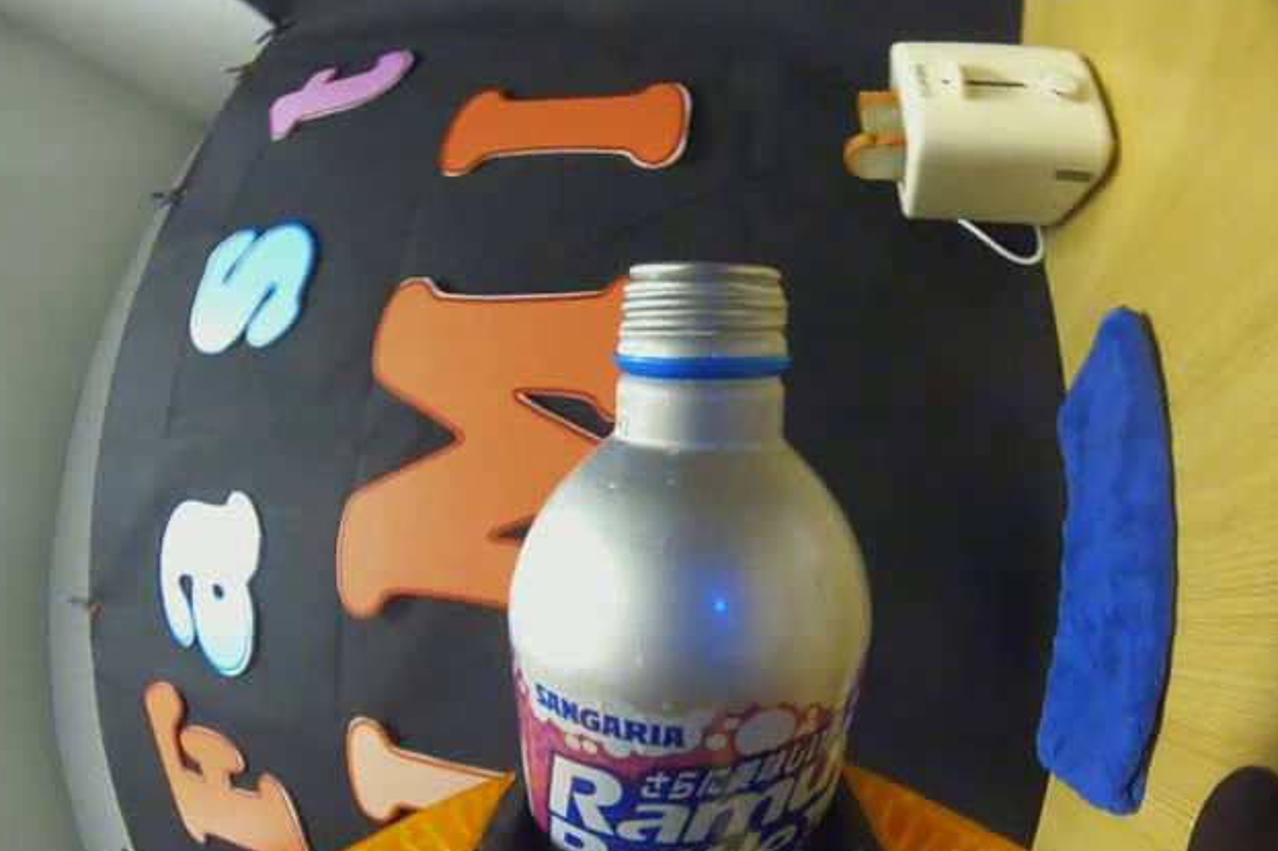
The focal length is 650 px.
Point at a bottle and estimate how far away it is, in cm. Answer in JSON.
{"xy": [686, 597], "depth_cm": 8.3}
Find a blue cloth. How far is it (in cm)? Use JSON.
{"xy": [1114, 618], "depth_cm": 34.9}
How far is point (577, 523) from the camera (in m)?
0.092
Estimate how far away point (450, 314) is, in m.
0.581
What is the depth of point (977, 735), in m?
0.460
